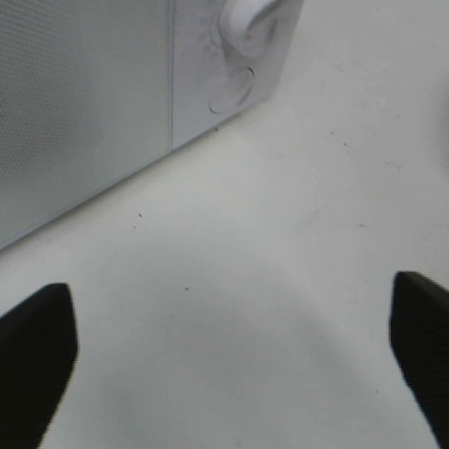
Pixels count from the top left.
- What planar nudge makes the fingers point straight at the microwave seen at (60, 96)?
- left: 7.4 cm, up: 4.5 cm
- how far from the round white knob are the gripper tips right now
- 16.1 cm
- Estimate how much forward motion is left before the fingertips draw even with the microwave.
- 11.0 cm
